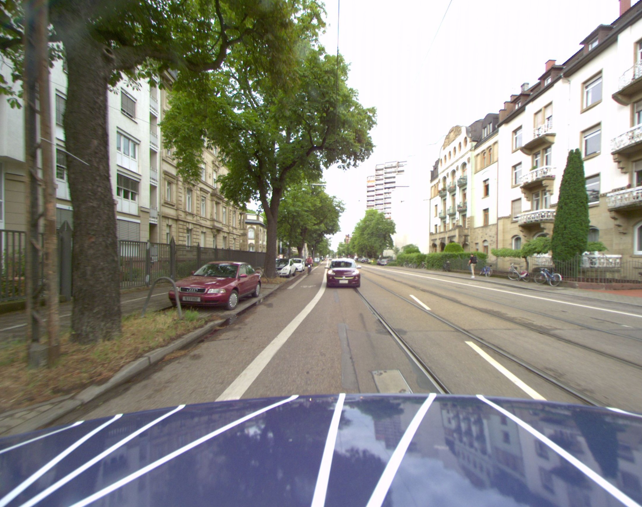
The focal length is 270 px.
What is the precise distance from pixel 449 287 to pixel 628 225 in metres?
12.1

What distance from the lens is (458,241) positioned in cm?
3260

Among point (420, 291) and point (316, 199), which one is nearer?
point (420, 291)

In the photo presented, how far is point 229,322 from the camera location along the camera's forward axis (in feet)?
24.3

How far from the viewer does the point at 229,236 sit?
122ft

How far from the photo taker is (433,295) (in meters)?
10.9

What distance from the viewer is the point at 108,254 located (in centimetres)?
455

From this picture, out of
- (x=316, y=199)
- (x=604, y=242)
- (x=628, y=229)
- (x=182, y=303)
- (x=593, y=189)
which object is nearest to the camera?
(x=182, y=303)

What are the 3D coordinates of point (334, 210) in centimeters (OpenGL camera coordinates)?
(173, 516, -3275)

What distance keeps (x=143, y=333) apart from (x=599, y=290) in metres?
17.7

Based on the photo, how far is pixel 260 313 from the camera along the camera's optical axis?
27.4 ft

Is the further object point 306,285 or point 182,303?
point 306,285

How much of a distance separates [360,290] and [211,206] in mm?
25253

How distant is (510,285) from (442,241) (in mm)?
23589

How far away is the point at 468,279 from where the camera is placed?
18.7 meters

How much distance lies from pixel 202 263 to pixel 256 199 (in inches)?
213

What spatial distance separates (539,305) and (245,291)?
33.2ft

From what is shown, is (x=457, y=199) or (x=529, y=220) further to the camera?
(x=457, y=199)

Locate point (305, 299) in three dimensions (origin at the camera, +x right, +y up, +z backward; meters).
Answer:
(-0.59, -1.84, -10.75)

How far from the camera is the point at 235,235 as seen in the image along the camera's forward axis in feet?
129

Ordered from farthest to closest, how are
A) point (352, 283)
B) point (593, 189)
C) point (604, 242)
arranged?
1. point (593, 189)
2. point (604, 242)
3. point (352, 283)

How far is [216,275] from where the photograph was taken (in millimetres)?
9933

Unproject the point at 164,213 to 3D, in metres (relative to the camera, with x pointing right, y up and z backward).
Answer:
(-12.81, 3.30, -23.34)
